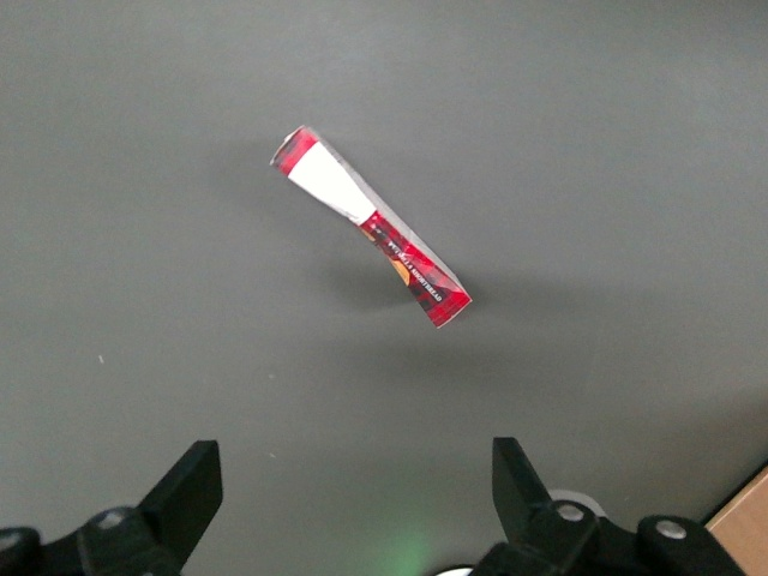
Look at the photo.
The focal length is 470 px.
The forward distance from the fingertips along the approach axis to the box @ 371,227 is 25 centimetres.
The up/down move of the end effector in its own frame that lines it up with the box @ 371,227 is 7 centimetres up.
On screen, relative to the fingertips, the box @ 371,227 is higher.
